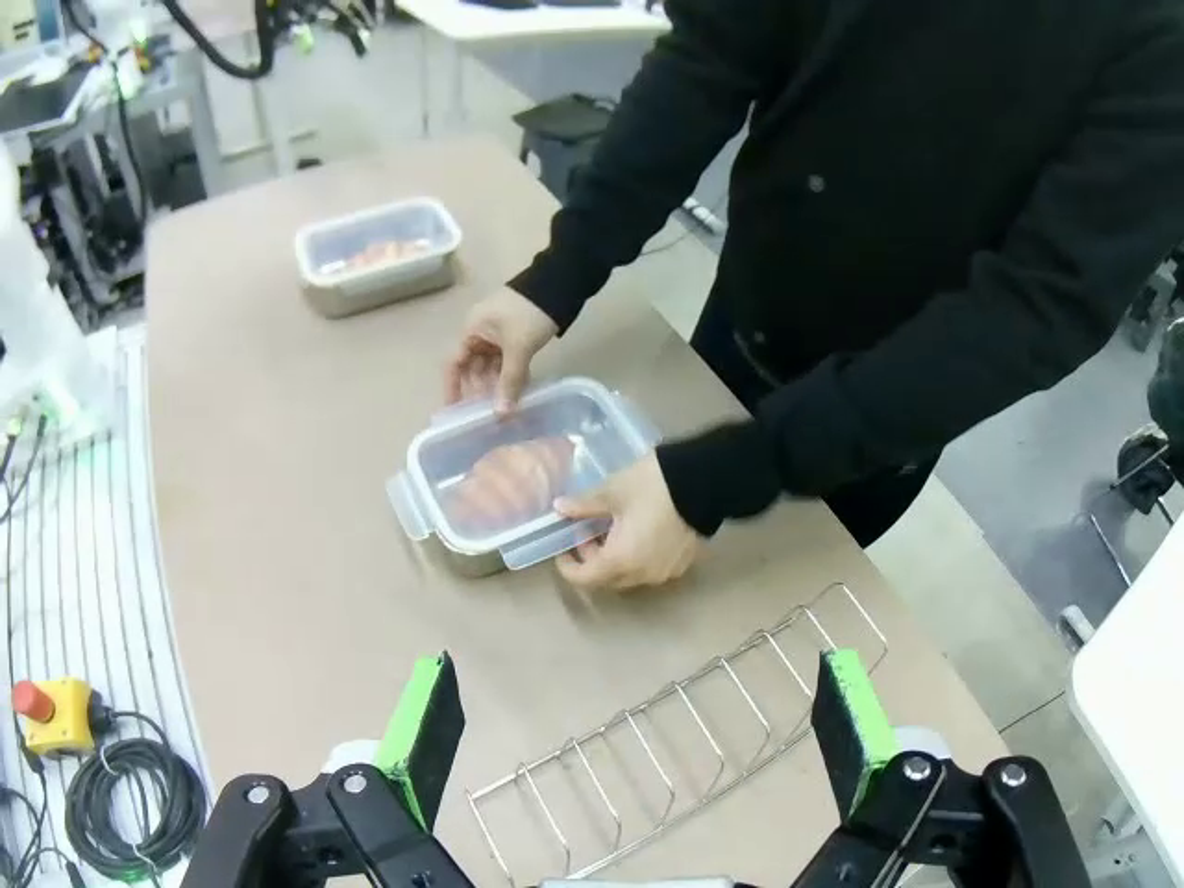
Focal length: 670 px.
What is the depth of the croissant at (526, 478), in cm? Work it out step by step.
Real size ~ 11.3 cm
Endpoints: (448, 507), (570, 463)
Apparent size = sqrt((570 - 448)**2 + (507 - 463)**2) = 130 px
Distance = focal length * real size / apparent size = 670 * 11.3 / 130 = 58.2 cm
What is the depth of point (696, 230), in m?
2.55
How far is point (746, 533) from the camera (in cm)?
59.8
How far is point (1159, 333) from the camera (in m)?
2.35
